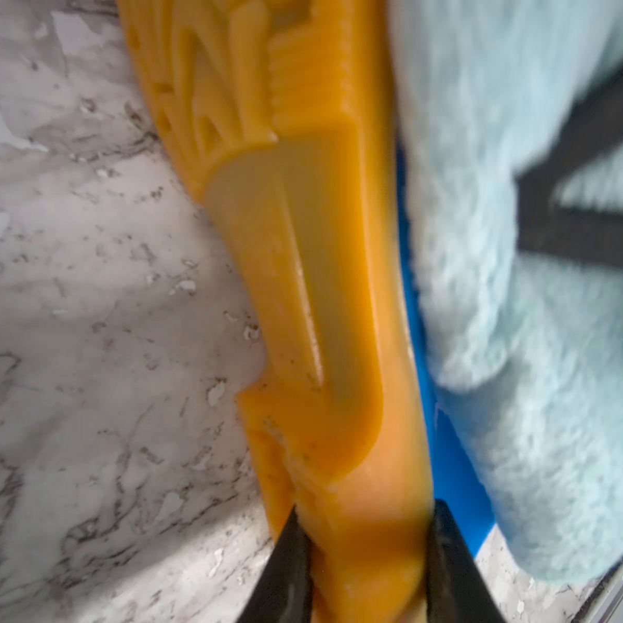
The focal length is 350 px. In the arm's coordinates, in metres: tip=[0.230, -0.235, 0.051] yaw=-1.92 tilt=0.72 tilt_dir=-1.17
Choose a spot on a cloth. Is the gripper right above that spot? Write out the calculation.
Cloth: pixel (558, 377)
Spot straight below the gripper: (359, 515)
Gap right in the image ≈ 0.018 m
Gap up in the image ≈ 0.039 m
Image right, in the arm's axes = (cos(yaw), sin(yaw)) = (cos(-1.92), sin(-1.92)) = (-0.342, -0.940)
Image up, in the arm's axes = (-sin(yaw), cos(yaw)) = (0.940, -0.342)
Move = gap right × image right + gap up × image up = 0.018 × (-0.342, -0.940) + 0.039 × (0.940, -0.342) = (0.031, -0.030) m
Goal = tip + move = (0.230, -0.235) + (0.031, -0.030) = (0.261, -0.265) m
Length of the move = √(0.031² + (-0.030)²) = 0.043 m
Lined up (within 0.02 m)? 0.043 ≥ 0.02, so no
